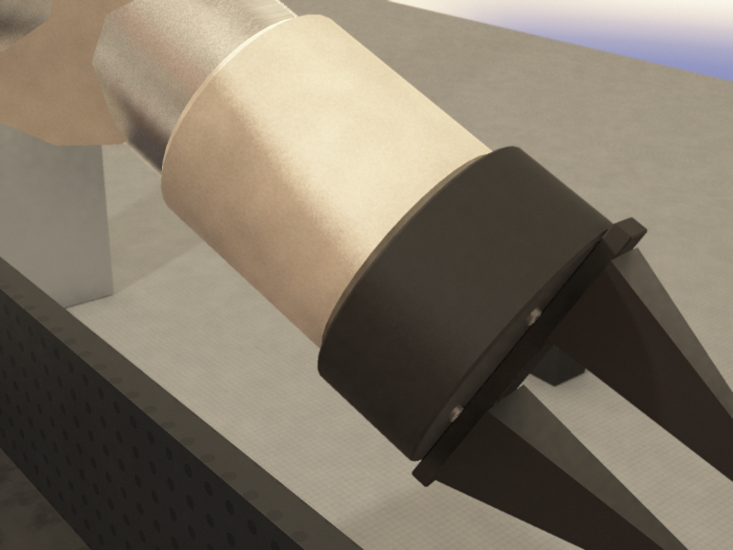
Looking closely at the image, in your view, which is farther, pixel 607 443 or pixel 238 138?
pixel 607 443

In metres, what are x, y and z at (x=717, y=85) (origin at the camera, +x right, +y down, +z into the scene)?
(1.410, -0.759, 4.274)

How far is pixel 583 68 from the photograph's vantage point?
449.4cm

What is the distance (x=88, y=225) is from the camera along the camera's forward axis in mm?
2283

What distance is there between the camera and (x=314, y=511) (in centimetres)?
47.4

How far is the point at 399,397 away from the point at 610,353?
0.177 feet

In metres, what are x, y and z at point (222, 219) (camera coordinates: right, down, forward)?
(-0.039, -0.015, 0.287)

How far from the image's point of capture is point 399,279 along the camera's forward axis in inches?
10.15

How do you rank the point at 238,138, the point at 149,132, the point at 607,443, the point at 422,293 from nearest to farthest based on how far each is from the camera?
the point at 422,293 < the point at 238,138 < the point at 149,132 < the point at 607,443

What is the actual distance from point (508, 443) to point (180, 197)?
112 mm

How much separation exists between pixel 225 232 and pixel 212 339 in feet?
6.370

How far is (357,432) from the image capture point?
6.230 ft

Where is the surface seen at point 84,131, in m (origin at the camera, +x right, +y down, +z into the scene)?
(-0.082, -0.042, 0.311)

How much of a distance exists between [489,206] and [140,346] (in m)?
1.976

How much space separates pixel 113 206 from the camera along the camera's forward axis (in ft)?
9.471

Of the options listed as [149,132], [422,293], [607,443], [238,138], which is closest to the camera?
[422,293]

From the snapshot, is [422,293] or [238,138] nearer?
[422,293]

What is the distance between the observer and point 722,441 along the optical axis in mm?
263

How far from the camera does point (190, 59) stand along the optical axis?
29.0cm

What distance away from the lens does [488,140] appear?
3520mm

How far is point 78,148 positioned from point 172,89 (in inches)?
78.89

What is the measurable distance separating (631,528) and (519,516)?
29mm
